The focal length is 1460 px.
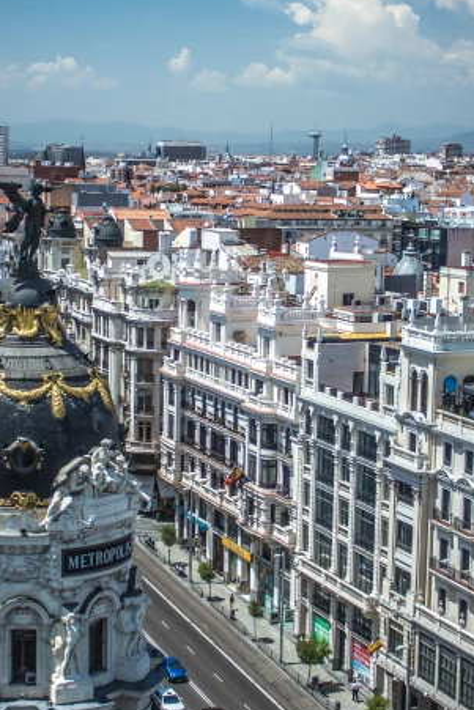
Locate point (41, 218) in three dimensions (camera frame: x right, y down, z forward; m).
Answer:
(-8.19, -5.74, 61.06)

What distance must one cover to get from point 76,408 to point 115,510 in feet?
14.3

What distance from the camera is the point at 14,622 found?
55.8m

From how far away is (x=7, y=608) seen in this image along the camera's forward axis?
5550cm

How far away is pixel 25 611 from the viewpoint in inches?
2197

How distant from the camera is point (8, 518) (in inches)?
2174

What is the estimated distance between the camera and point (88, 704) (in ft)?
182

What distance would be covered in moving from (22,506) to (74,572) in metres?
3.26

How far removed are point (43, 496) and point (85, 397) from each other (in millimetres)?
4501

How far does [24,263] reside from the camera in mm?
60550

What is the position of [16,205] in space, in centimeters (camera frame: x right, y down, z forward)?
(-934, -634, 6169)

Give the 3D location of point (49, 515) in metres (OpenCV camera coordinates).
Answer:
(-7.08, 6.07, 55.06)

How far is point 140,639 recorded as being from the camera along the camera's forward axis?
59.0 meters

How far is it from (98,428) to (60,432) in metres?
2.07

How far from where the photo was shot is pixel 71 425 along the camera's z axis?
57.1 meters

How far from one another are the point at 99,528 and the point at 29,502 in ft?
9.74

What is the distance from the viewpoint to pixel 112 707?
186 ft

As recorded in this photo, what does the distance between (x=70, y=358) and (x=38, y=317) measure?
218 cm
